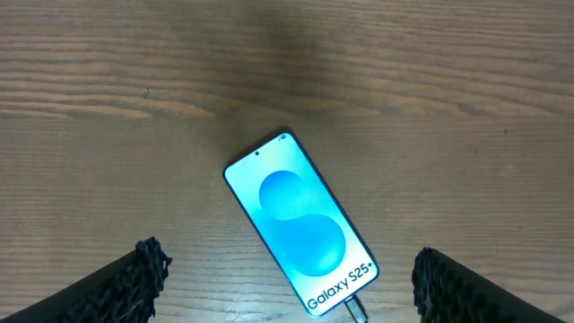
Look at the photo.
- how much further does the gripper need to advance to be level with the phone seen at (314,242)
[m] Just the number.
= 0.130
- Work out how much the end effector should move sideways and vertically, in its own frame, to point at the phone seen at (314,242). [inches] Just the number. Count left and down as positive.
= [-0.9, 4.2]
